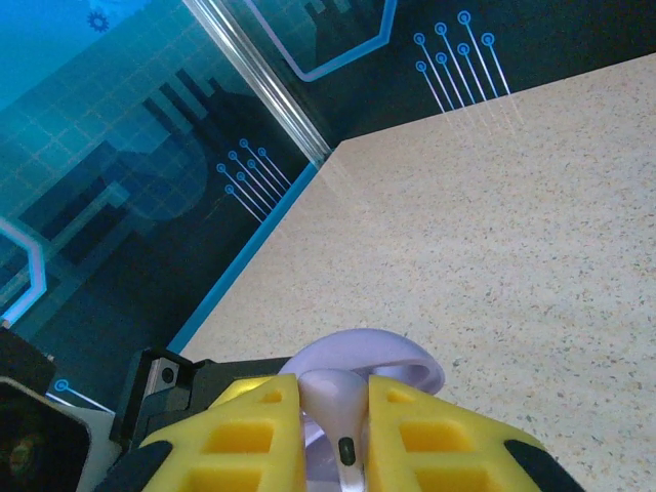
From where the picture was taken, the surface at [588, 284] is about 311 mm away.
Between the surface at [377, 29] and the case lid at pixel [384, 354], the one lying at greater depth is the surface at [377, 29].
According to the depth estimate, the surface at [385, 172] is 642 mm from the camera.
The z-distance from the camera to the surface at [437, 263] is 429 mm.
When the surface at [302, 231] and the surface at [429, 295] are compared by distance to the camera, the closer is the surface at [429, 295].
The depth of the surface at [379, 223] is 548 mm.
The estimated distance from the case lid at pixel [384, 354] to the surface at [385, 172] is 566 mm.
